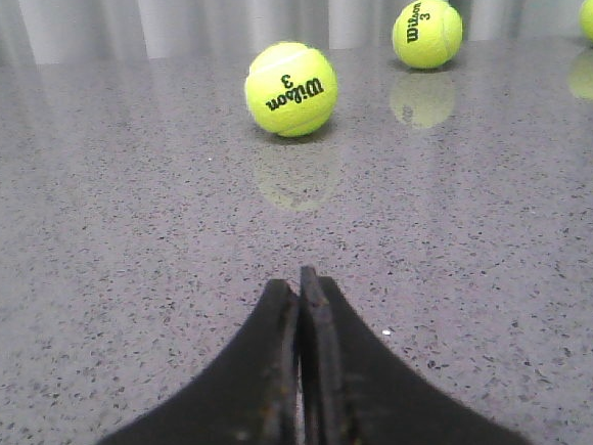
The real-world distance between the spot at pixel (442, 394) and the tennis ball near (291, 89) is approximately 0.29 m.
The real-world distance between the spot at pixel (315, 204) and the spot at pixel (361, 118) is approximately 0.14 m.
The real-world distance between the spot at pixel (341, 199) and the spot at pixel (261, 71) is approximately 0.12 m.
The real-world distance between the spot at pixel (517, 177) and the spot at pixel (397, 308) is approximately 0.14 m.
